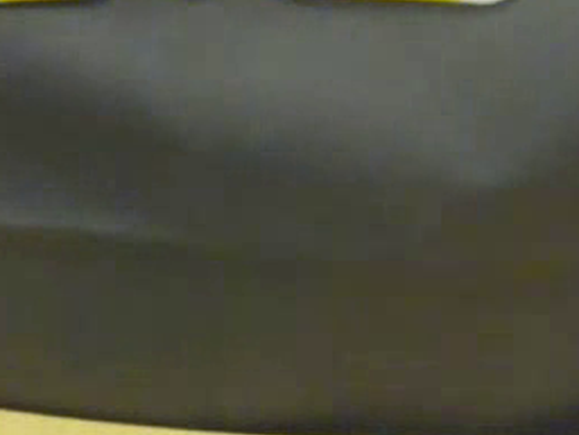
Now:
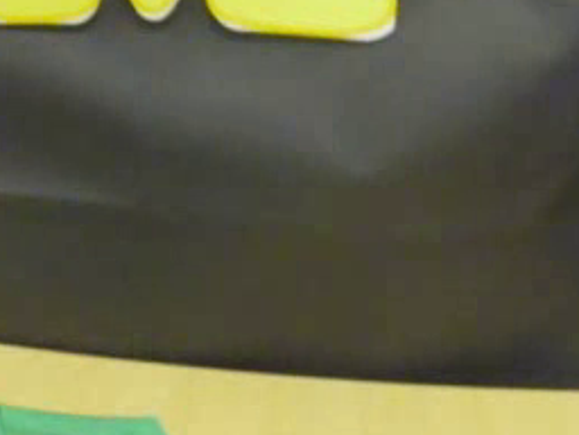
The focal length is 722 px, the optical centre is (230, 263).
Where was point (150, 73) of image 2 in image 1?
[191, 56]
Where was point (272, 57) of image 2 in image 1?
[357, 29]
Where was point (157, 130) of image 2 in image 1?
[206, 131]
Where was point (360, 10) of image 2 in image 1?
out of view
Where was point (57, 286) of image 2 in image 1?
[84, 339]
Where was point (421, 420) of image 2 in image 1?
out of view
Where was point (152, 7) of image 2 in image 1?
out of view
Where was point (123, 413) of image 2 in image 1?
out of view
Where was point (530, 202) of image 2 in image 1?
out of view
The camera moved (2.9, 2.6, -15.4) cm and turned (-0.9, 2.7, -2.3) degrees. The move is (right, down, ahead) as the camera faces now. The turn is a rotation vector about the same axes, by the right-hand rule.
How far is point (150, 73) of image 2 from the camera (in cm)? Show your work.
In image 1: (191, 56)
Lens distortion: too large to triangulate
Depth by eye: about 57.3 cm
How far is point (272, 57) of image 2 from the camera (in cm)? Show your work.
In image 1: (357, 29)
Lens distortion: too large to triangulate
Depth by eye: about 55.7 cm
